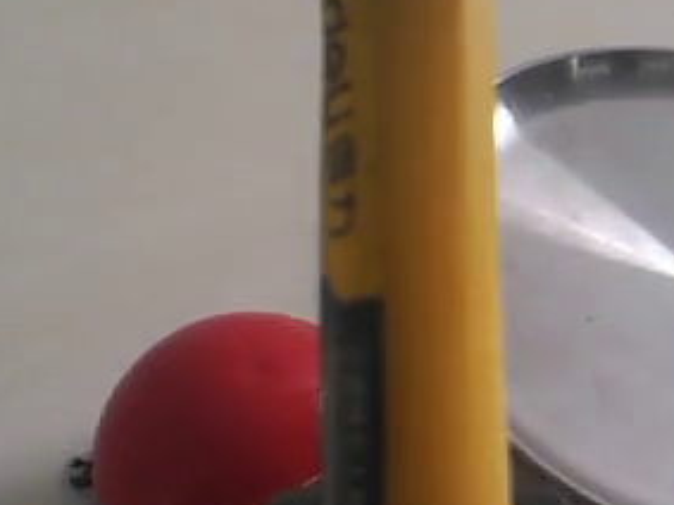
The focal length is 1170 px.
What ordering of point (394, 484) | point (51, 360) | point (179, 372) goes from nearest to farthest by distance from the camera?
point (394, 484)
point (179, 372)
point (51, 360)

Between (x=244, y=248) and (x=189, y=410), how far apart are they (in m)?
0.146

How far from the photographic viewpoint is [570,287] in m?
0.456

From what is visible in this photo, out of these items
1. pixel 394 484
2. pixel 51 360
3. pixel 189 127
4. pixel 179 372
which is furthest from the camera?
pixel 189 127

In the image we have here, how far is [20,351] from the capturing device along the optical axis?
0.422m

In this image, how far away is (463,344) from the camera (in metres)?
0.085

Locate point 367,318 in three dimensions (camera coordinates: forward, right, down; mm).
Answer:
(86, 2, 5)

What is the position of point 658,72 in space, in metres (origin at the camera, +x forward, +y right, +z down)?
(0.540, 0.150, -0.084)

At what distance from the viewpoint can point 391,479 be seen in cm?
8.4

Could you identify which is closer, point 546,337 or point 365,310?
point 365,310

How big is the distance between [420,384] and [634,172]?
440 millimetres

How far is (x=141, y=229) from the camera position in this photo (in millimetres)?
465

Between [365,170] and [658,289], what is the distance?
1.292 feet

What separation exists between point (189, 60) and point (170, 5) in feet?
0.137

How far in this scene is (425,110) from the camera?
8.7 cm

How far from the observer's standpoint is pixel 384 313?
0.280 feet

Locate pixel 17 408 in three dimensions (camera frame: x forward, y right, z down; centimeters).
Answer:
(40.6, -10.8, 5.3)

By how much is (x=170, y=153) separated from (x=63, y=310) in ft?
0.303

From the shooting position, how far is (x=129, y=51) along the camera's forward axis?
53.8 centimetres

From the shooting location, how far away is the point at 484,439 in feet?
0.282

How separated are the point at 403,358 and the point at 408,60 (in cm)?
2.2

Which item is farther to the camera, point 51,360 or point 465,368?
point 51,360

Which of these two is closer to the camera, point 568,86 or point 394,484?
point 394,484
